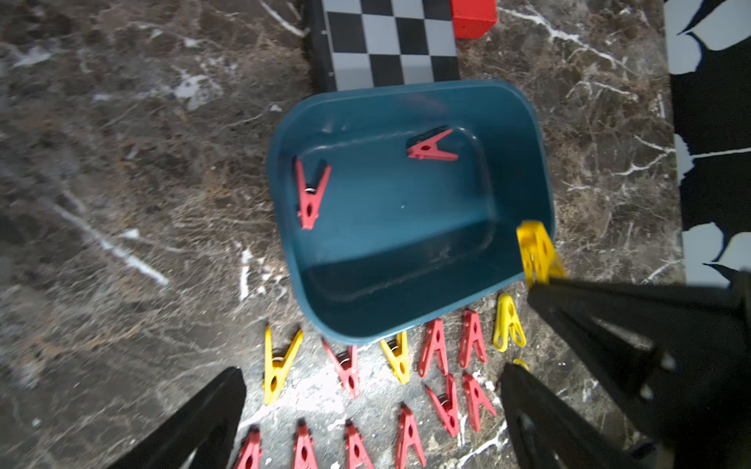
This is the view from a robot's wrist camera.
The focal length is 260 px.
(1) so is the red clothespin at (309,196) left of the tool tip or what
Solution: yes
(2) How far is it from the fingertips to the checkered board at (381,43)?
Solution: 10 in
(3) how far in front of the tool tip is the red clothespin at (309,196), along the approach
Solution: 6 in
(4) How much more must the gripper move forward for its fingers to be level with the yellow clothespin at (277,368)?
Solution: 3 in
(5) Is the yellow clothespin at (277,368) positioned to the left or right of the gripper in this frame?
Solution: left
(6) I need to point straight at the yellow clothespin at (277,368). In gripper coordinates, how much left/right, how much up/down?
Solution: 3 in left, 4 in down
